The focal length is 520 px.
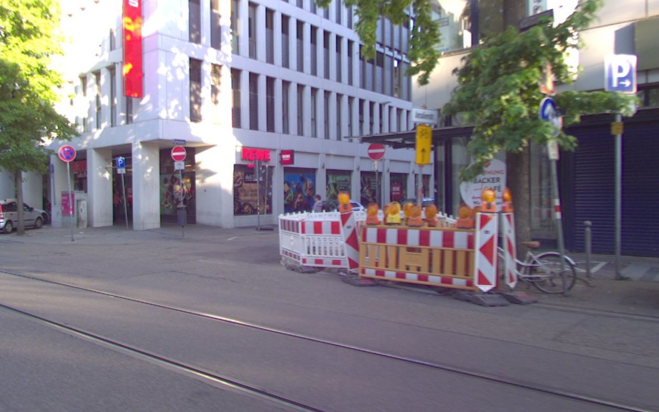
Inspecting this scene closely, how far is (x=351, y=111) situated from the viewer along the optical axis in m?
33.1

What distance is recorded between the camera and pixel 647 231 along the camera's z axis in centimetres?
1200

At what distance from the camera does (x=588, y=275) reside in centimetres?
955

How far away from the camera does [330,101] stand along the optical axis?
31.0 meters

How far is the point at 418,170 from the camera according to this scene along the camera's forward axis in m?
40.2

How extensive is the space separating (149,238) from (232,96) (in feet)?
28.3

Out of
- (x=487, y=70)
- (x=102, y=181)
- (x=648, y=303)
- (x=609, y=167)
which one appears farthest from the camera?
(x=102, y=181)

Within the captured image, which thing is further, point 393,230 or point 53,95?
point 53,95

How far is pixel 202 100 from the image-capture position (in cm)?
2285

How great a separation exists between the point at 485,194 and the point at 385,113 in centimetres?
2305

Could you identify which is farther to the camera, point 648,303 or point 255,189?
point 255,189

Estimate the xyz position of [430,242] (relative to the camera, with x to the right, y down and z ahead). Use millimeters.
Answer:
(1580, 561, 8472)

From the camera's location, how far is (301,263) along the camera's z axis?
43.0 feet

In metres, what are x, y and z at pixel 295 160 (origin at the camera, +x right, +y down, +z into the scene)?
(-1.94, -2.39, 28.23)

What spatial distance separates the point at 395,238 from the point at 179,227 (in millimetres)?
17044

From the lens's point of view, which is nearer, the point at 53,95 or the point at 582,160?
the point at 582,160

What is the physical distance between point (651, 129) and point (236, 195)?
17339 mm

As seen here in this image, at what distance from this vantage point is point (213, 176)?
23946 mm

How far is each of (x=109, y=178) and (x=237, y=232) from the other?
7.60 metres

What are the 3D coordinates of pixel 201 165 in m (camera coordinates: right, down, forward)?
(-6.19, -1.90, 24.43)

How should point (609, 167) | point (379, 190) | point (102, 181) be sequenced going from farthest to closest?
1. point (379, 190)
2. point (102, 181)
3. point (609, 167)

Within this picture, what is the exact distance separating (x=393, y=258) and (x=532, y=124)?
11.0 ft

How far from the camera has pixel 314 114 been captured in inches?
1184
